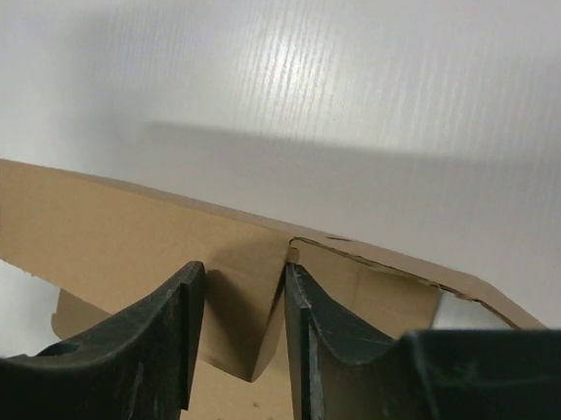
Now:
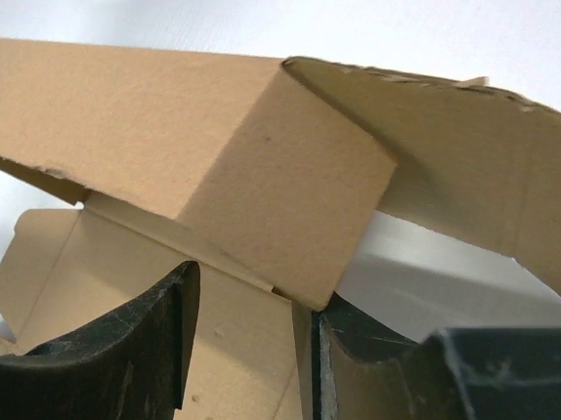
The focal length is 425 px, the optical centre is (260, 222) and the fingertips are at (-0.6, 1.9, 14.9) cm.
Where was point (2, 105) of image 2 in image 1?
[55, 243]
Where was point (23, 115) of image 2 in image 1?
[81, 258]
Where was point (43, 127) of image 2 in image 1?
[103, 273]
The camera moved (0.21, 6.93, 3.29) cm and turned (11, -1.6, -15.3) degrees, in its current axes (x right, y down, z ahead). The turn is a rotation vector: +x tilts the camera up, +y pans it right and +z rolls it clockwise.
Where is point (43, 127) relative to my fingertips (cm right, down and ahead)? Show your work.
Match in image 1: (103, 273)
Lens distortion: small
With the camera's turn undone = (103, 273) rotated by (-11, 1.6, 15.3) degrees = (92, 313)
Disparity in y = 313 - 127 = 186 px
Pixels from centre = 313 - 222 = 91 px
Depth = (focal length × move down - pixels from centre × move ahead) / disparity = (425 × 6.93 - 91 × 3.29) / 186 = (2945.25 - 299.39) / 186 = 2645.86 / 186 = 14.2 cm
Right of the camera = (x - centre x) × depth / focal length = (43 - 260) × 14.2 / 425 = -7.3 cm
Down from the camera = (y - centre y) × depth / focal length = (127 - 222) × 14.2 / 425 = -3.2 cm
From the fingertips = (right, down, depth) - fingertips = (-7.3, -3.2, 14.2) - (-0.6, 1.9, 14.9) = (-6.7, -5.1, -0.7) cm
Would closing now pinch that exact spot? no
